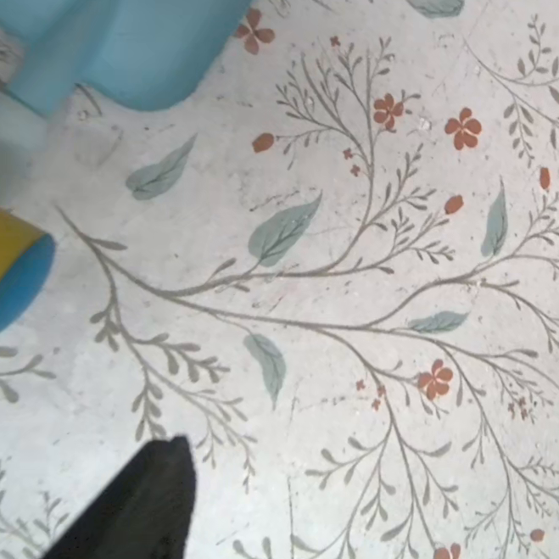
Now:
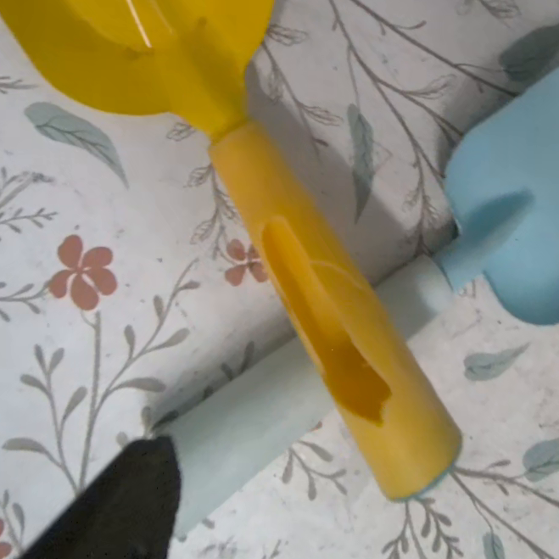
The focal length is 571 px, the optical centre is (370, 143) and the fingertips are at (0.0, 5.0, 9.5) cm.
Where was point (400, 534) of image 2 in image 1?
[145, 384]
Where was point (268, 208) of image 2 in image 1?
out of view
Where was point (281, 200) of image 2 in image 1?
out of view
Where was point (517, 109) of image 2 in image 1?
out of view
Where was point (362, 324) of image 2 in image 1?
out of view
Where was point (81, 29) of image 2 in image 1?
out of view
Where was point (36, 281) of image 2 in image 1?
out of view
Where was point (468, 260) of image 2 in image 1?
[46, 75]
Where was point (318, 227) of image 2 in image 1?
out of view
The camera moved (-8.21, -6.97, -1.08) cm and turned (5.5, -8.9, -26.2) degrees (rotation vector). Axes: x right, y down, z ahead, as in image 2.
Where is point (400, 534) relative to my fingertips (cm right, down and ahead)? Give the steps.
Same point in image 1: (145, 384)
Lens distortion: small
Corrected for the turn = (145, 384) rotated by (-5.5, 8.9, 26.2) degrees = (142, 329)
Parallax in x = 142 − 400 = -258 px
Pixels from centre = 142 − 370 = -228 px
Depth = (focal length × move right − pixels from centre × move ahead) ÷ parallax = (571 × (-8.21) − (-228) × (-1.08)) ÷ (-258) = (-4687.91 − 246.24) ÷ (-258) = -4934.15 ÷ (-258) = 19.1 cm
Right of the camera ≈ 1.0 cm
Down from the camera ≈ 12.2 cm
Offset = (right, down, depth) − fingertips = (1.0, 12.2, 19.1) − (0.0, 5.0, 9.5) = (1.0, 7.2, 9.6) cm
If I closed now, would that point be between the fingertips? no
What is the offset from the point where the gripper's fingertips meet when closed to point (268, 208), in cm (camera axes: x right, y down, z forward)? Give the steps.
Same point in image 1: out of view, so can't triangulate
Estimated depth ≈ 14.9 cm
Right of the camera = (x − centre x) × depth ÷ focal length = (268 − 370) × 14.9 ÷ 571 = -2.7 cm
Down from the camera = (y − centre y) × depth ÷ focal length = (208 − 143) × 14.9 ÷ 571 = 1.7 cm
Offset = (right, down, depth) − fingertips = (-2.7, 1.7, 14.9) − (0.0, 5.0, 9.5) = (-2.7, -3.3, 5.4) cm
If I closed now, would that point be between the fingertips? no
